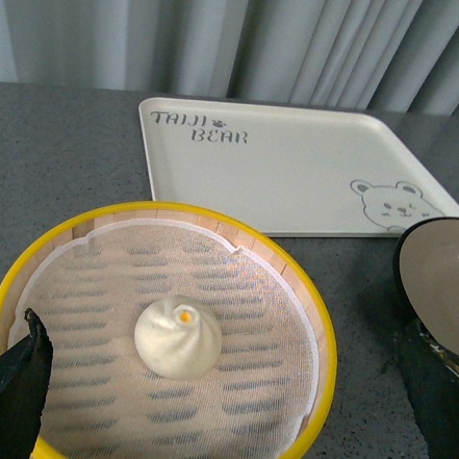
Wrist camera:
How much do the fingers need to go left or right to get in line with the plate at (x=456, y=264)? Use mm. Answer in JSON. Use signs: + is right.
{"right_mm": 265}
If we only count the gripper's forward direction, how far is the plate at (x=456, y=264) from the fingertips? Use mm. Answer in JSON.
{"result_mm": 274}
